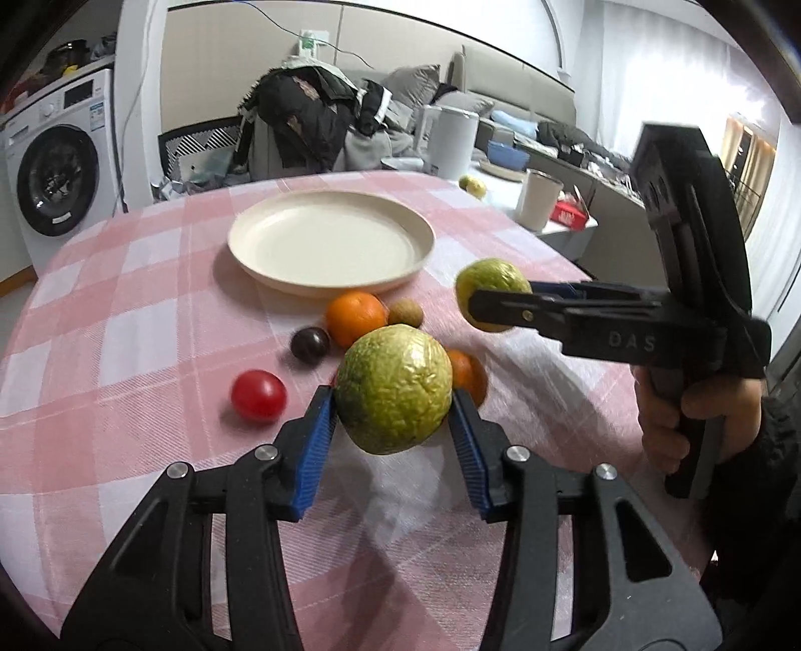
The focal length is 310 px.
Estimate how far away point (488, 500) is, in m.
0.06
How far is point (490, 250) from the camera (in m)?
0.35
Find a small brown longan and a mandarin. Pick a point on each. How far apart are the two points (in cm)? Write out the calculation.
Small brown longan: at (405, 312), depth ≈ 22.1 cm
Mandarin: at (355, 319), depth ≈ 20.2 cm
Difference across the image ≈ 3.4 cm
Depth difference = 22.1 - 20.2 = 1.9 cm
Straight-line distance = √(difference across the image² + depth difference²) = √(3.4² + 1.9²) = 3.9 cm
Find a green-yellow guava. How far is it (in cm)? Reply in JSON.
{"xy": [393, 389], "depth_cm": 10.1}
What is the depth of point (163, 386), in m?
0.17
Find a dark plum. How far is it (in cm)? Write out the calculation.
Location: (309, 345)
Opposite edges: (296, 358), (324, 330)
Size in the image = √((324 - 296)² + (358 - 330)²) = 40 px
Physical size ≈ 2.6 cm
Distance = focal length · physical size / size in the image = 310 · 2.6 / 40 = 20.1 cm
